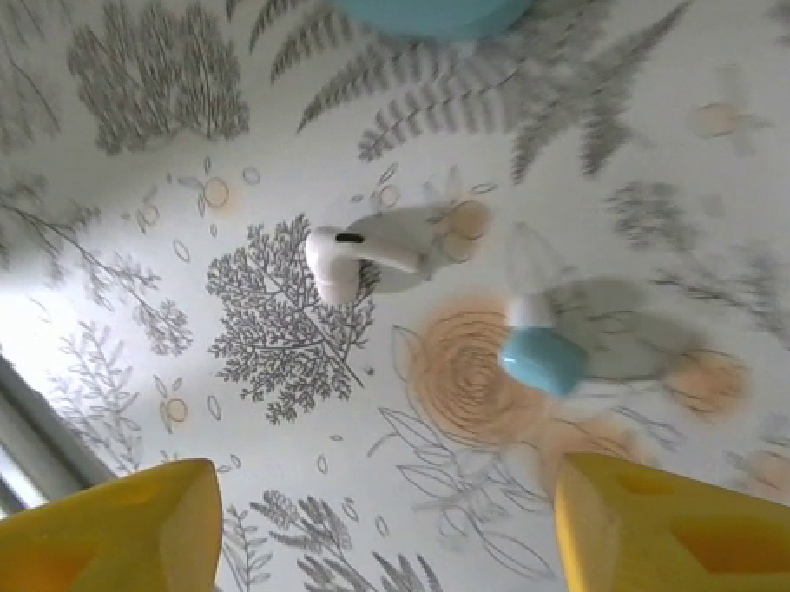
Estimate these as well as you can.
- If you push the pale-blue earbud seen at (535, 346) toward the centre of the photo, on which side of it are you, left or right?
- right
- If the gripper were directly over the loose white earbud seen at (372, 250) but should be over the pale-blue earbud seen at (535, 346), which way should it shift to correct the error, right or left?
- right
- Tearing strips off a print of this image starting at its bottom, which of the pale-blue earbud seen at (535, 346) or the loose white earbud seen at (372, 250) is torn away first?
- the pale-blue earbud
